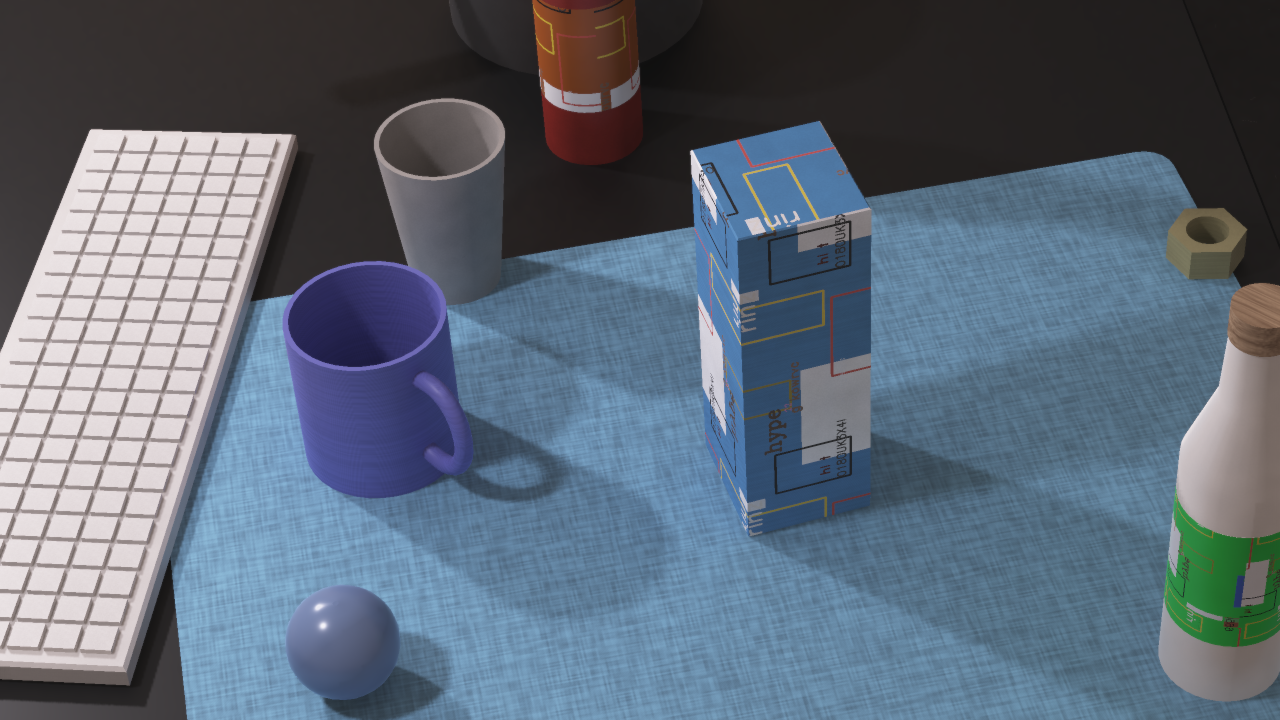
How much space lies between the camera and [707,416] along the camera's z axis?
58.88 inches

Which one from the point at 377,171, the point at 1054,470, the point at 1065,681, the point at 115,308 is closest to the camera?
the point at 1065,681

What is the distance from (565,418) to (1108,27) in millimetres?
480

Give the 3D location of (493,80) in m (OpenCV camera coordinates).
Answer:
(-0.092, -0.176, 1.773)

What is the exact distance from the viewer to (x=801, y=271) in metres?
1.354

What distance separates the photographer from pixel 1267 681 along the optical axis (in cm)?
136.9

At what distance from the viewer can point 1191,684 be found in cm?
136.9

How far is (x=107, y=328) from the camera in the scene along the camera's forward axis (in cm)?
159.2

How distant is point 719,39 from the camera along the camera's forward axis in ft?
5.881

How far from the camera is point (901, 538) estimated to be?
146.0cm

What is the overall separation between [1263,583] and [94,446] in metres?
0.625

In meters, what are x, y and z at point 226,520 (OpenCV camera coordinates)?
(-0.220, 0.085, 1.496)

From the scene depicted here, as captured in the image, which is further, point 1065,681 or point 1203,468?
point 1065,681

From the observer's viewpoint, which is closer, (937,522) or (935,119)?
(937,522)

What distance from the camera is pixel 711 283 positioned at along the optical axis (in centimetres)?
140.7

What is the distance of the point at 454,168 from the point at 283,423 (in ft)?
0.601

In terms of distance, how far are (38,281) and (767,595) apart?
48.6 centimetres
